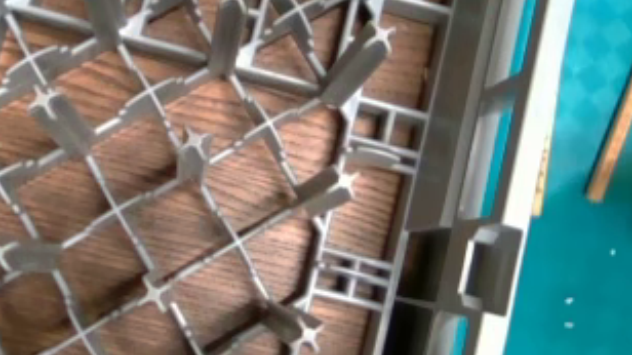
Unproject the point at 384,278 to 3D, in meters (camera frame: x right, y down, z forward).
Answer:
(0.030, 0.045, 0.306)

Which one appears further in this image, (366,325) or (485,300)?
(366,325)

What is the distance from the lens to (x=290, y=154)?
0.31 metres

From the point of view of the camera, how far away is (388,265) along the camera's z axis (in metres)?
0.30

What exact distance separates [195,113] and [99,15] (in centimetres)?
6.5

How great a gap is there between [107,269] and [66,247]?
0.02 m

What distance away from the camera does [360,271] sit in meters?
0.30

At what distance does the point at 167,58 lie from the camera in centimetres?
30.6

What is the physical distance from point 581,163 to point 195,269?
7.67 inches

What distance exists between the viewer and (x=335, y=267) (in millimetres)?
303

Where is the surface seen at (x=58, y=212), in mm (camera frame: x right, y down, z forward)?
(-116, 16, 289)

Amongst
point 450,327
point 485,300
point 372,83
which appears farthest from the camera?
point 372,83

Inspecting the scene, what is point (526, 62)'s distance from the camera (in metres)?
0.24

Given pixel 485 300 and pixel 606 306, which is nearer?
pixel 485 300

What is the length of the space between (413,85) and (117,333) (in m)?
0.18

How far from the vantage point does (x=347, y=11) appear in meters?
0.32

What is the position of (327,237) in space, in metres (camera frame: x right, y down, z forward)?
(0.004, 0.027, 0.302)

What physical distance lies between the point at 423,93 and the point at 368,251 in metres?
0.08

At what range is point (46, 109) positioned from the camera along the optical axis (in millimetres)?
210

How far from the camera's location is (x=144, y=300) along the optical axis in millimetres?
284

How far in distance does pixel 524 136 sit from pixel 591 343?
0.493 feet

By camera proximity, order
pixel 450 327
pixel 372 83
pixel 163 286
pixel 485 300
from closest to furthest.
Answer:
1. pixel 485 300
2. pixel 450 327
3. pixel 163 286
4. pixel 372 83

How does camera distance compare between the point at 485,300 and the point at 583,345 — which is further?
the point at 583,345
